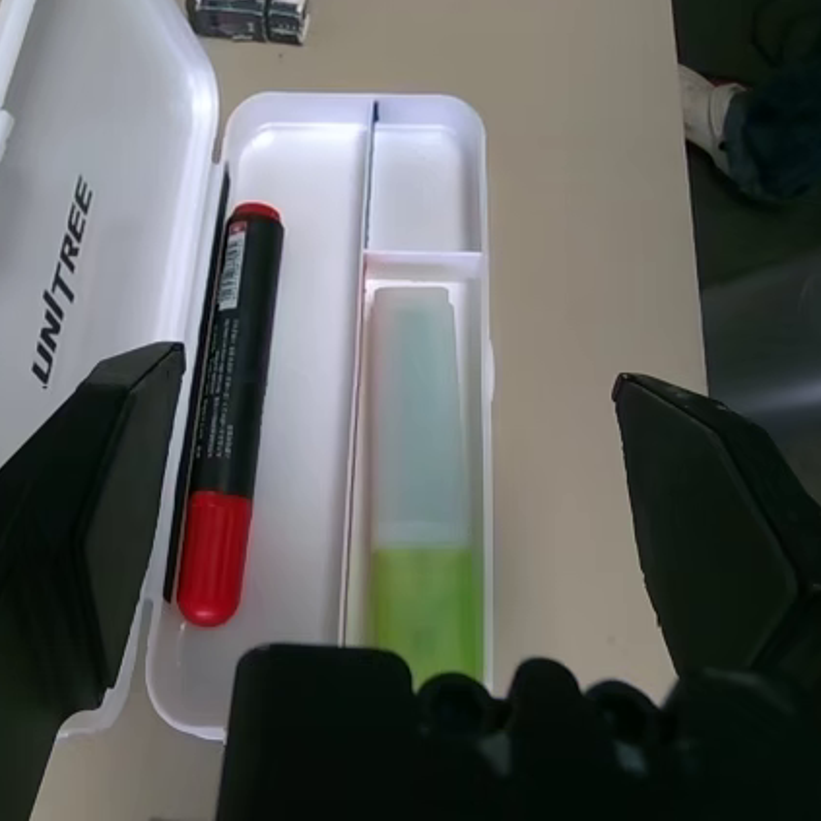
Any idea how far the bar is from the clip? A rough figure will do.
Close to 185 millimeters.
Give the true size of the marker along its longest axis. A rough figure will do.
I make the marker about 126 millimeters.
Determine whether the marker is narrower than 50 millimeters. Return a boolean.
true
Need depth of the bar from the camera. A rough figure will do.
It's 217 millimeters away.
